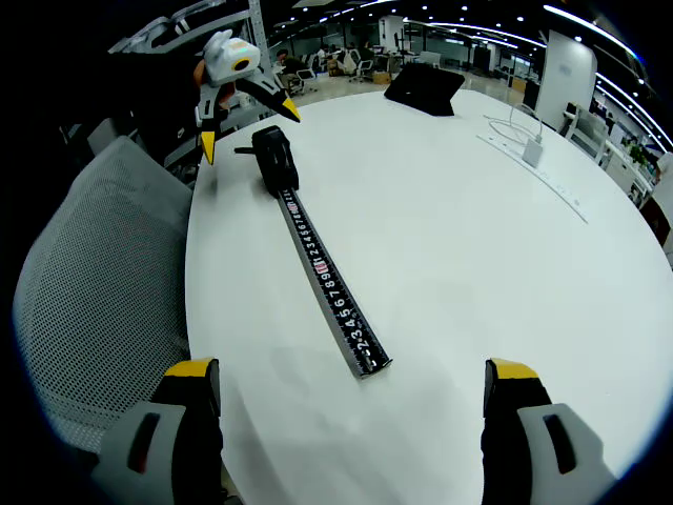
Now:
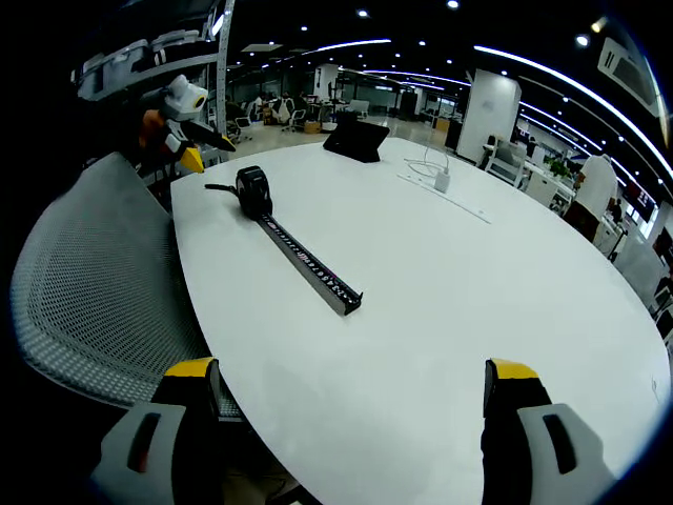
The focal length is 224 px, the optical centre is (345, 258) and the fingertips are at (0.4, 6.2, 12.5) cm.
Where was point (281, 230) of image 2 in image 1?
[301, 212]
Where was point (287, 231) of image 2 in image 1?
[307, 214]
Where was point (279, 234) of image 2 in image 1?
[295, 217]
